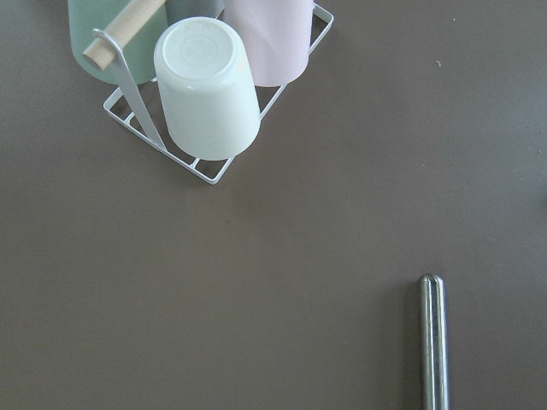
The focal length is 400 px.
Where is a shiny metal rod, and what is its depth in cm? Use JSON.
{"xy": [432, 284], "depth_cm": 38.0}
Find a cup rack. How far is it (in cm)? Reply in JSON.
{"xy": [133, 104], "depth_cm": 30.4}
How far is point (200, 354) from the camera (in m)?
0.363
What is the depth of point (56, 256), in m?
0.368
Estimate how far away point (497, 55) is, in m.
0.458
